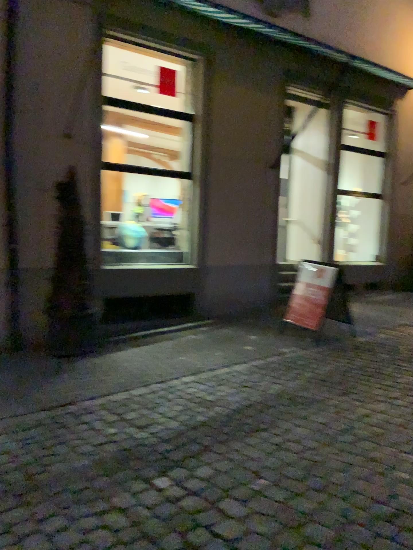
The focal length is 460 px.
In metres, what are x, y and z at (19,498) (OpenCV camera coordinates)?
(-1.03, 1.27, 2.53)

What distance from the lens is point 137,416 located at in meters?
3.64

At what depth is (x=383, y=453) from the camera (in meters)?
2.86

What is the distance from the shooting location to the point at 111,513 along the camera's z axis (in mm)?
2357

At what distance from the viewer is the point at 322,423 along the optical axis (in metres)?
3.36

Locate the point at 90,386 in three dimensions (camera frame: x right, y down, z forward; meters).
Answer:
(-1.10, 1.12, 4.34)

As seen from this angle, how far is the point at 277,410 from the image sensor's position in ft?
12.0

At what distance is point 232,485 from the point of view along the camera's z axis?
2.58m

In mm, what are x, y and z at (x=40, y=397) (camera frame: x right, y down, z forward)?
(-1482, 1157, 4109)

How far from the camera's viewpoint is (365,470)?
266cm

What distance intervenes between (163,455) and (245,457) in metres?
0.53

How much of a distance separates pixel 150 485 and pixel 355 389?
87.1 inches

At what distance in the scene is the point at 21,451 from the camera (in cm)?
312

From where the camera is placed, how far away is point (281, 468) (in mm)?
2730
